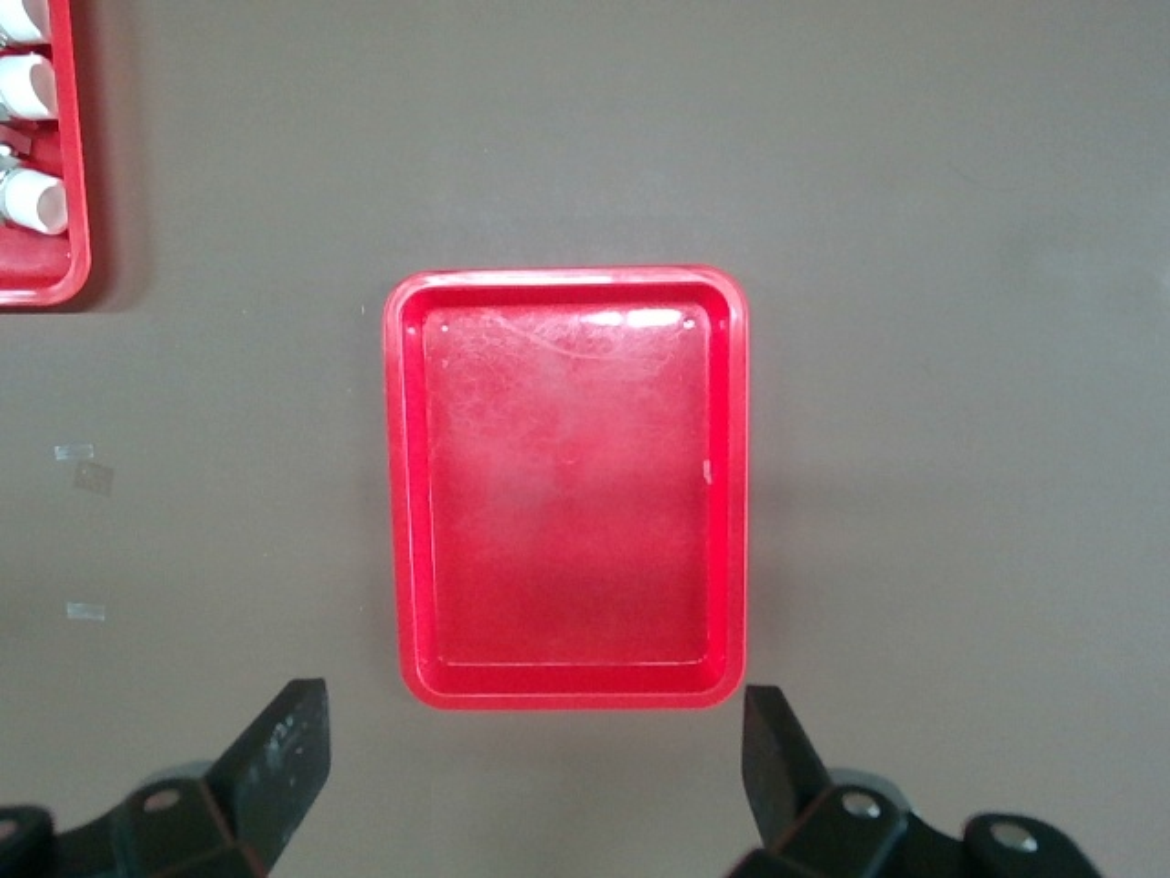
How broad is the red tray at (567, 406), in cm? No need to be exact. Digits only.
26
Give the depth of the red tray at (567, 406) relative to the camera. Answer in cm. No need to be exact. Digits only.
55
